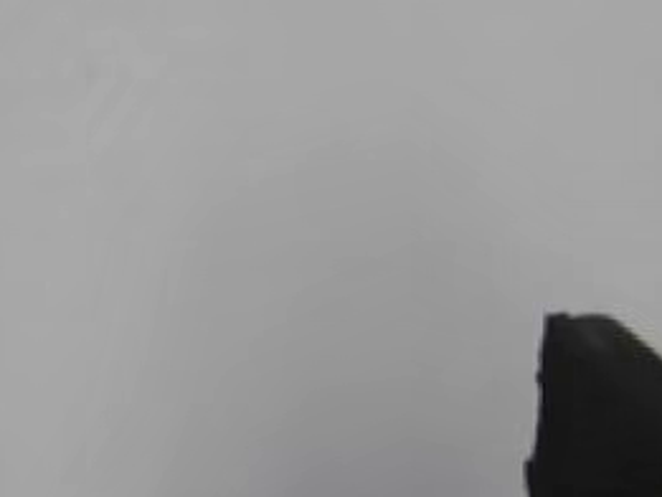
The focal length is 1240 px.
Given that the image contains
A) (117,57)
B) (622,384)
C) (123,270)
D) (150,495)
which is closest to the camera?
(622,384)

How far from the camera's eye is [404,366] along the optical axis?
0.40 metres

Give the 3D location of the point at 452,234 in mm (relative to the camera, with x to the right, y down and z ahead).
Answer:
(41, -5, 424)

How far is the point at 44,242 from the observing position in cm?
40.7

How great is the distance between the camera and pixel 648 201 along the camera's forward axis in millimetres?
438

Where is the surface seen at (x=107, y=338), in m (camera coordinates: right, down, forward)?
(-0.070, 0.028, 0.390)

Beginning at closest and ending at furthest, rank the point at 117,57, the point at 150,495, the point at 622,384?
the point at 622,384 < the point at 150,495 < the point at 117,57

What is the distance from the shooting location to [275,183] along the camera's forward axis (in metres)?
0.43

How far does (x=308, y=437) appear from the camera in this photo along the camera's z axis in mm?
379

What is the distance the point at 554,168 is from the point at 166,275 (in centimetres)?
14.2

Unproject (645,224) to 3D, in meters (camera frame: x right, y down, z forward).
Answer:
(0.107, -0.009, 0.433)

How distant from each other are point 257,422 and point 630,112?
0.18 meters

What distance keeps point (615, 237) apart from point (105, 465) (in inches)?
7.32

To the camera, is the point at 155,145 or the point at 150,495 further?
the point at 155,145

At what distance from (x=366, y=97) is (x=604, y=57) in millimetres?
94

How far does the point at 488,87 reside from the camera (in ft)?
1.51

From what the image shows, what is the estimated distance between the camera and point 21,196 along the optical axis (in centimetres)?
41.6

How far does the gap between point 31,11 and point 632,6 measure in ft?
0.76

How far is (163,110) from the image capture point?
441mm

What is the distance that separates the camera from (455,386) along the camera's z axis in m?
0.39

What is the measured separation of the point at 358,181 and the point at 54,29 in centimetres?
13.0

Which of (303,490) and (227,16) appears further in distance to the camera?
(227,16)
